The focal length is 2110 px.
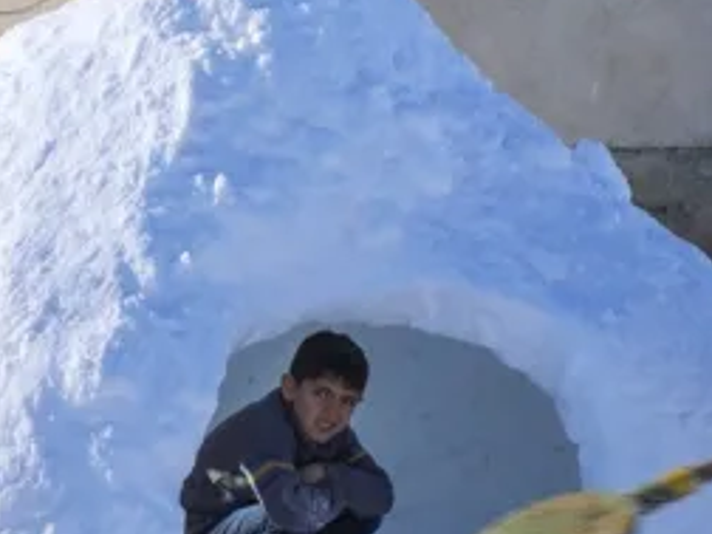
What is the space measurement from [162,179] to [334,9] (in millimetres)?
682

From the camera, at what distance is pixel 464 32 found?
9111 mm

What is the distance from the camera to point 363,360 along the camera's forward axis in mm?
4897

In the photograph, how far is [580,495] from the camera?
417cm

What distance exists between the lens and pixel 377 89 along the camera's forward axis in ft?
16.1

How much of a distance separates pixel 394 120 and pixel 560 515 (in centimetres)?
113

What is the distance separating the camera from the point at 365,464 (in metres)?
4.96

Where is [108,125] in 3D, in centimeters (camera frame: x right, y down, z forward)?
(-57, -33, 486)

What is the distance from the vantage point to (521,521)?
419 centimetres

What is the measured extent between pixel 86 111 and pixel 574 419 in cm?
134

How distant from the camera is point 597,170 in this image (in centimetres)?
526

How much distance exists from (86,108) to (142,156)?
28 centimetres

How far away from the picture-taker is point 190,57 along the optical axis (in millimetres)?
4879

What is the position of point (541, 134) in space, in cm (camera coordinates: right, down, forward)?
(44, -32, 509)

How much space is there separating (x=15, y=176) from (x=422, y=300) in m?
1.00

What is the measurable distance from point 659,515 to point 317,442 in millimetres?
856

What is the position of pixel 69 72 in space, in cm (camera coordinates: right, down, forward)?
(-69, -47, 506)

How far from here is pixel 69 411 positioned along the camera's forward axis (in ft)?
14.1
